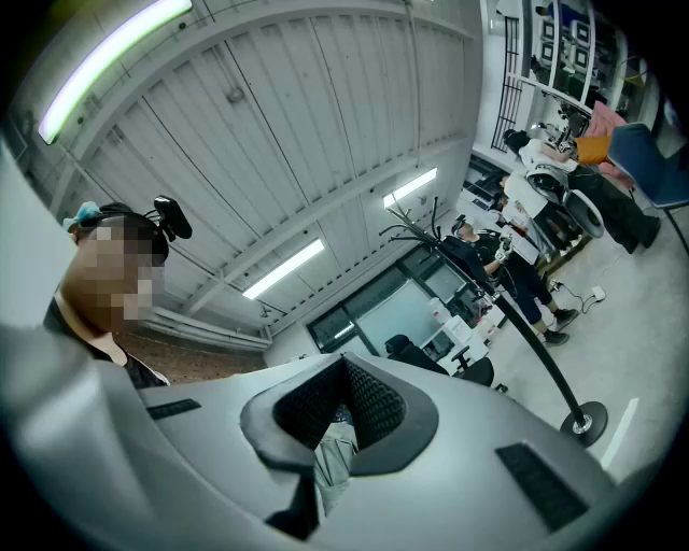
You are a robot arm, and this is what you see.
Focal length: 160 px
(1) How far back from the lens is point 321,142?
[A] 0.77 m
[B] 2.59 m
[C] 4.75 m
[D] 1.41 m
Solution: D
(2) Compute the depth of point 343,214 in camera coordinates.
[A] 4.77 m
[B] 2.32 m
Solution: B
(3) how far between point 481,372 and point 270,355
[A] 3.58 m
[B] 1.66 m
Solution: A
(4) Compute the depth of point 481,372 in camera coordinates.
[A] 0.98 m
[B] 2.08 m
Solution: A
